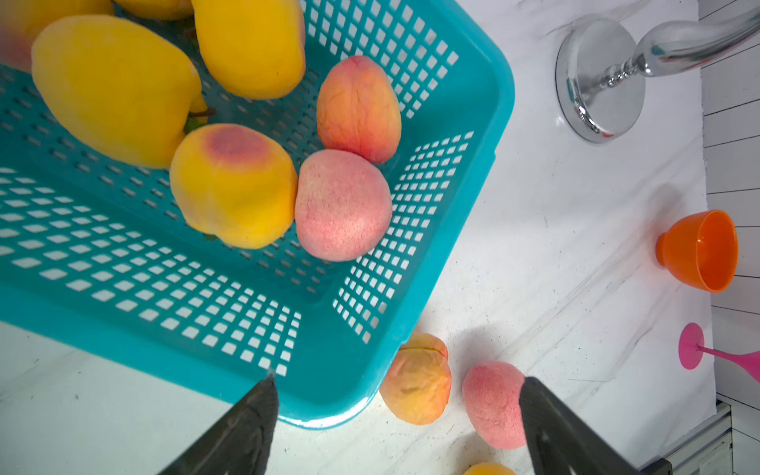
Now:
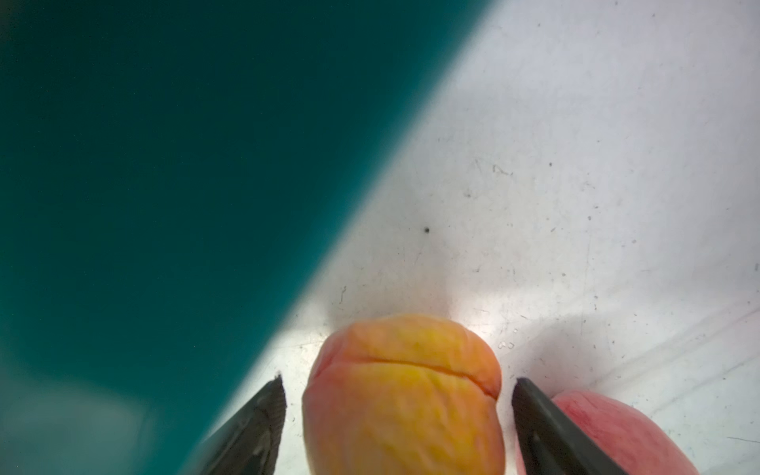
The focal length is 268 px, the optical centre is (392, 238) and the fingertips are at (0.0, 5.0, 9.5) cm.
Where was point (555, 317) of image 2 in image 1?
[471, 328]
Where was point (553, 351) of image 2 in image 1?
[473, 345]
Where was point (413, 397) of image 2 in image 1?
[418, 356]
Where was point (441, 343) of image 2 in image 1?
[424, 340]
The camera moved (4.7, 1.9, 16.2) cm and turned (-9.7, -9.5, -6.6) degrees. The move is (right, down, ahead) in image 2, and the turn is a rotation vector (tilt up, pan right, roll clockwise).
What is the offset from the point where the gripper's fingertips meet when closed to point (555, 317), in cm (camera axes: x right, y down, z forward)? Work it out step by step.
Same point in image 1: (471, 328)
Lens distortion: small
Without the rotation = (471, 328) rotated by (9.7, 9.5, 6.6) degrees = (509, 295)
Shift in x = 509 - 555 = -46 px
Pixels from centre = 509 - 392 = 117 px
Depth = (focal length * move right - pixels from centre * move ahead) / shift = (268 * 4.7 - 117 * 16.2) / (-46) = (1259.6 - 1895.4) / (-46) = -635.8 / (-46) = 13.8 cm
Right of the camera ~ 8.3 cm
Down from the camera ~ 3.8 cm
From the fingertips = (right, down, depth) - fingertips = (8.3, 3.8, 13.8) - (0.0, 5.0, 9.5) = (8.3, -1.2, 4.3) cm
Would the fingertips close on that exact spot? no
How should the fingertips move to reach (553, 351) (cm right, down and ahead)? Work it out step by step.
Same point in image 1: (473, 345)
Lens distortion: small
Without the rotation = (473, 345) rotated by (9.7, 9.5, 6.6) degrees = (508, 311)
Shift in x = 508 - 553 = -45 px
Pixels from centre = 508 - 392 = 116 px
Depth = (focal length * move right - pixels from centre * move ahead) / shift = (268 * 4.7 - 116 * 16.2) / (-45) = (1259.6 - 1879.2) / (-45) = -619.6 / (-45) = 13.8 cm
Right of the camera ~ 8.3 cm
Down from the camera ~ 5.5 cm
From the fingertips = (right, down, depth) - fingertips = (8.3, 5.5, 13.8) - (0.0, 5.0, 9.5) = (8.3, 0.5, 4.3) cm
Would the fingertips close on that exact spot? no
